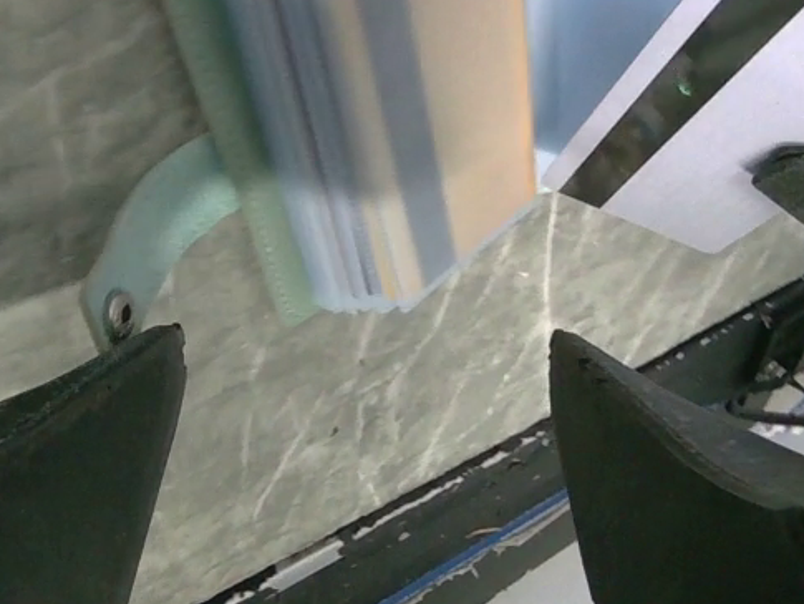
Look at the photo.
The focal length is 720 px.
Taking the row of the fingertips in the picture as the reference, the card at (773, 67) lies above it.
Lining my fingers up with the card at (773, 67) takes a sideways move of 80 millimeters to the right.
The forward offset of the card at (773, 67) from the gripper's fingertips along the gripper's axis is 37 millimeters.
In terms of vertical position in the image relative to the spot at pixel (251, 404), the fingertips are further up.
